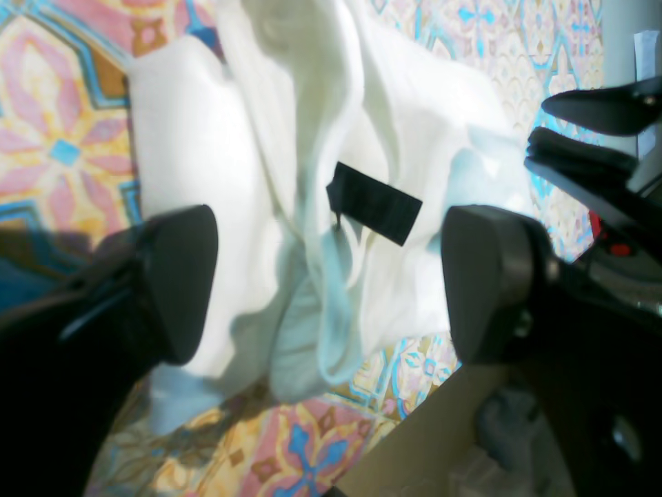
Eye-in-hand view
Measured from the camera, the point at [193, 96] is 14.9 cm away.
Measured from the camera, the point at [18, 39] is 13.2 cm away.
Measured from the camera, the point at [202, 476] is 18.2 cm away.
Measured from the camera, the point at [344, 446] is 24.0 cm away.
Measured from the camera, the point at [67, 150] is 14.2 cm away.
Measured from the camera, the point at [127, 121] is 15.4 cm away.
